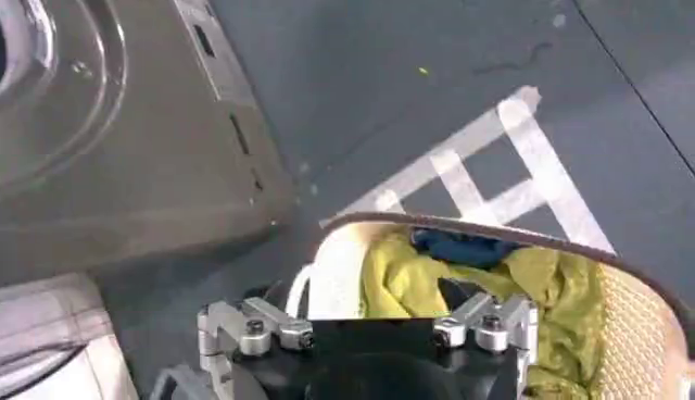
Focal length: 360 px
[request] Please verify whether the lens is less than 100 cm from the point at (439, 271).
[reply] yes
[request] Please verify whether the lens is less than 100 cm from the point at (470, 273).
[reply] yes
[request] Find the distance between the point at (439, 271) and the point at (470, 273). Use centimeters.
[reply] 5.0
